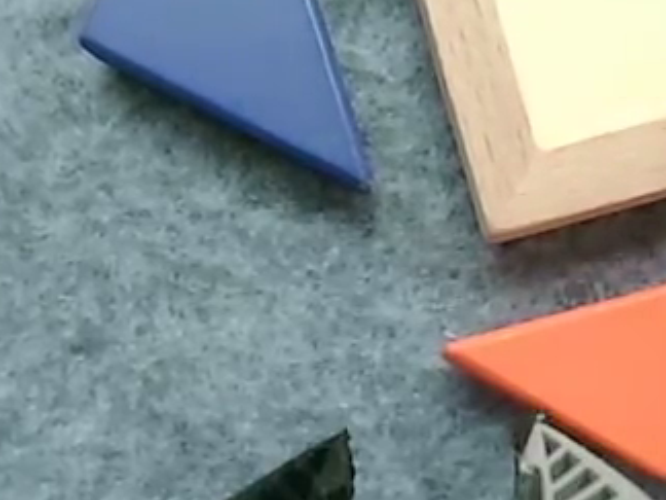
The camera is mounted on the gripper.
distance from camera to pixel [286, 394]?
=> The depth of pixel [286, 394] is 0.134 m.
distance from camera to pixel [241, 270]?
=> The depth of pixel [241, 270] is 0.138 m.
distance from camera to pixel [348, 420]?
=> The depth of pixel [348, 420] is 0.133 m.
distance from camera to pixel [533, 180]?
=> The depth of pixel [533, 180] is 0.127 m.
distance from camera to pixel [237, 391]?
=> The depth of pixel [237, 391] is 0.135 m.
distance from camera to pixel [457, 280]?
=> The depth of pixel [457, 280] is 0.134 m.
